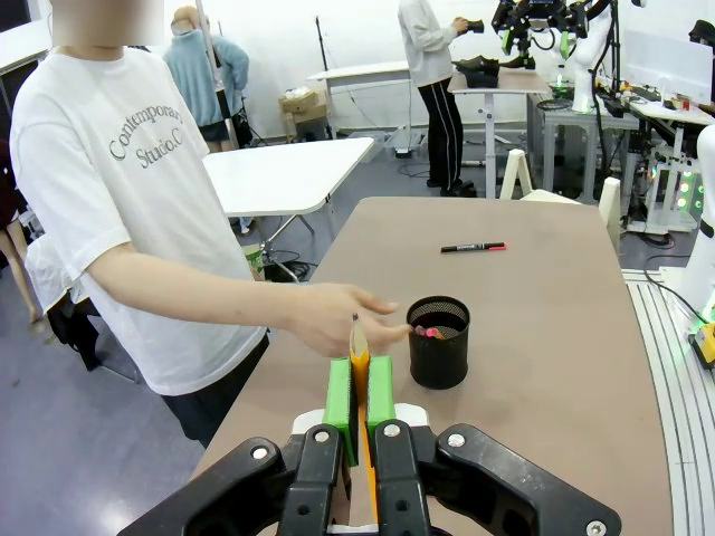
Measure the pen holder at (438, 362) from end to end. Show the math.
Physical size ~ 12.7 cm
Edge pixels: (438, 296), (438, 389)
Apparent size = 389 - 296 = 93 px
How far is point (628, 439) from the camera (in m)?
0.409
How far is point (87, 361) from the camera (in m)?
1.935
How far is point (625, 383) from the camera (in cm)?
47.7
